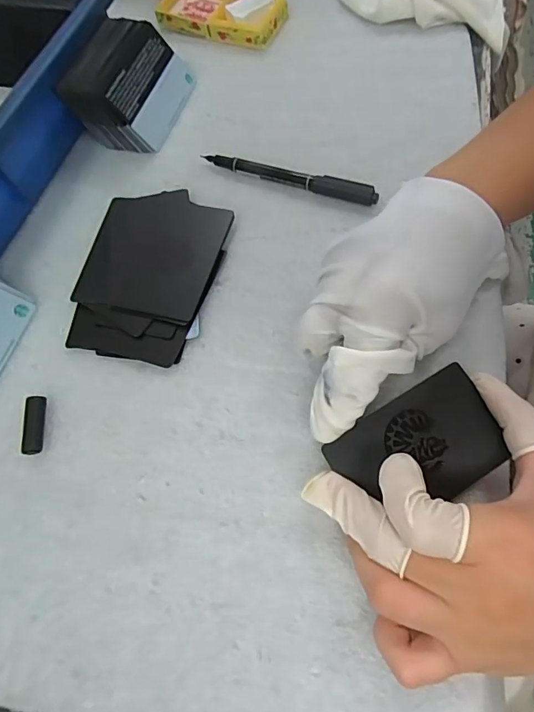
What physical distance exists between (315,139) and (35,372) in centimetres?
24.7

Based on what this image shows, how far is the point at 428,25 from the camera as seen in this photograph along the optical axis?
34.7 centimetres

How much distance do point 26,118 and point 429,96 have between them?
291 mm

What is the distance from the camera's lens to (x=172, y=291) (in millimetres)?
281

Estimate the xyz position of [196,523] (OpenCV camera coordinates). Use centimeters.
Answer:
(-3.3, 8.2, 23.6)

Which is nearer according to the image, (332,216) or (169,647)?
(169,647)

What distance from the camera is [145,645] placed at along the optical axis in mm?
220

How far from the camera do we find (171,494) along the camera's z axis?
0.243m

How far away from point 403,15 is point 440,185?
9.60 inches

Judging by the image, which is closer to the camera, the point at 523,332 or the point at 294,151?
the point at 294,151

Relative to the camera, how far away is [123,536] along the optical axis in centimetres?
24.1

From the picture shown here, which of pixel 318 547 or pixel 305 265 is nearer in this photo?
pixel 318 547

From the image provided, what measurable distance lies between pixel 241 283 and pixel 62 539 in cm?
16.6

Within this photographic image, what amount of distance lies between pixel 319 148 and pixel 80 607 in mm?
311

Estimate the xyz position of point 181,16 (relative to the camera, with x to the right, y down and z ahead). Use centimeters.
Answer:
(-7.7, -31.2, 39.2)

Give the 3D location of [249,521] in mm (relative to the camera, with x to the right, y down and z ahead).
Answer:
(-7, 81, 232)

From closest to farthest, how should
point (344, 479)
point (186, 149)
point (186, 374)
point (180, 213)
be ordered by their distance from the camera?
point (344, 479), point (186, 374), point (180, 213), point (186, 149)

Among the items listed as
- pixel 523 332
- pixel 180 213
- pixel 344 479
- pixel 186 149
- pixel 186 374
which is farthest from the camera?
pixel 523 332

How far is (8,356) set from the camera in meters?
0.292

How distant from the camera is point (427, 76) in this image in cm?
33.1

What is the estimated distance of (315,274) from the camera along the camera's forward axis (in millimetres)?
280

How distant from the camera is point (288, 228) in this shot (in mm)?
295

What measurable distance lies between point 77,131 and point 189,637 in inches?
13.34
